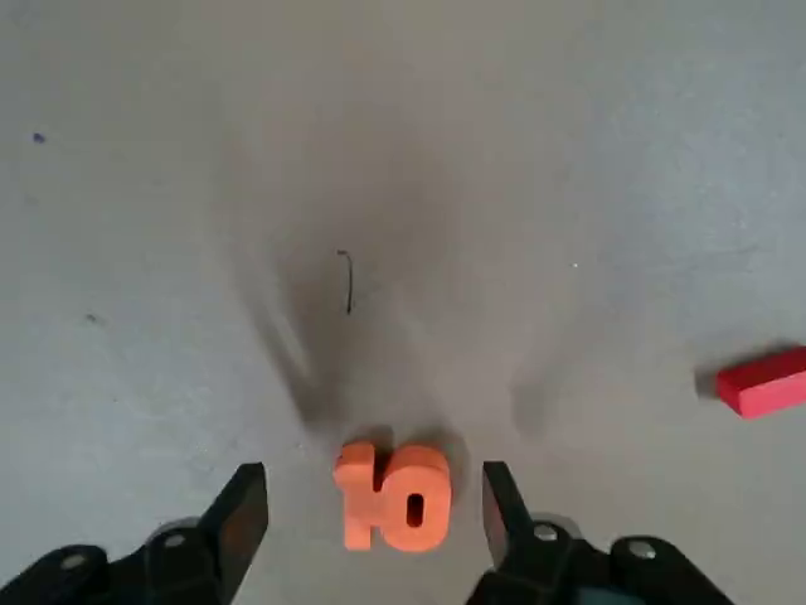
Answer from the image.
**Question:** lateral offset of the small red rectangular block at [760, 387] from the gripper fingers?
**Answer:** right 12.1 centimetres

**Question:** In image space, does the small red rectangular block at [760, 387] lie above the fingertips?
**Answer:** yes

